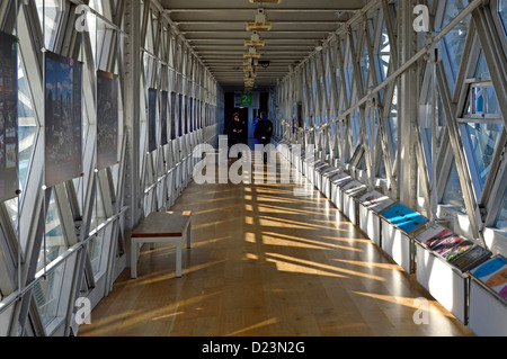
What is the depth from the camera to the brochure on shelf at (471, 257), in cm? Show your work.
Edges: (456, 267), (486, 249)
True size across the line of sight ~ 29.7 cm
Size in the image = sqrt((486 - 456)**2 + (267 - 249)**2) = 35 px
Focal length ~ 620 px
Distance = focal length * true size / size in the image = 620 * 29.7 / 35 = 526.1 cm
